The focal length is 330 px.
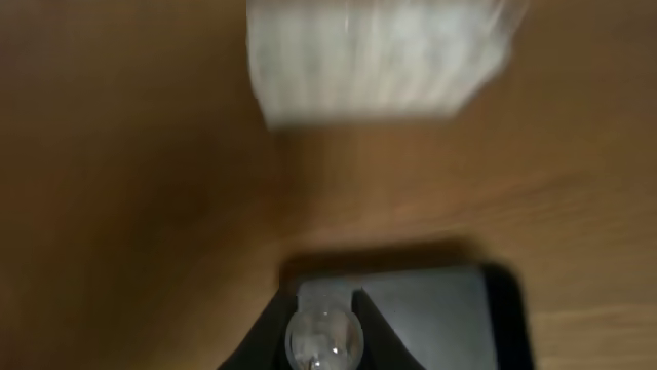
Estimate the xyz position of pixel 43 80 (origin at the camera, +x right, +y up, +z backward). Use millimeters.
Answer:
(-264, 100, -312)

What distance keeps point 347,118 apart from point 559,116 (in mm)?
198

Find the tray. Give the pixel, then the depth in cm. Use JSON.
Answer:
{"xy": [441, 307], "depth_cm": 27.7}

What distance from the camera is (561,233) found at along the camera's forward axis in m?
0.29

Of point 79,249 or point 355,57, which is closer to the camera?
point 355,57

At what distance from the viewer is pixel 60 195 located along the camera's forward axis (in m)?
0.29

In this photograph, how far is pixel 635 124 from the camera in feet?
1.00

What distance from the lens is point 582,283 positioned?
0.28m

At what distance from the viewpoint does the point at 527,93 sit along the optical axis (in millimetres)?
310

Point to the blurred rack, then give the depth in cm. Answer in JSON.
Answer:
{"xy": [380, 57], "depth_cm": 24.5}

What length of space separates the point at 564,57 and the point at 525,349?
0.889 ft

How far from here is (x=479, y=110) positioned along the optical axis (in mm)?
307

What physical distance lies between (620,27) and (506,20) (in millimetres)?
111

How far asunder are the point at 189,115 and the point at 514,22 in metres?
0.33

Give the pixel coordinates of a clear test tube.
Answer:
[323,334]

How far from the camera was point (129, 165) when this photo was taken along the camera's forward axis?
29.8 centimetres

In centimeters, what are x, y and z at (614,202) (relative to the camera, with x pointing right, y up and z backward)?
(26.0, -1.5, -29.3)

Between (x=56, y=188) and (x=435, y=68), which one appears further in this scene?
(x=56, y=188)

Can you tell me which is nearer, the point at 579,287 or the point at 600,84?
the point at 579,287

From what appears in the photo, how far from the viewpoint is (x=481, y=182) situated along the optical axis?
29.6 centimetres
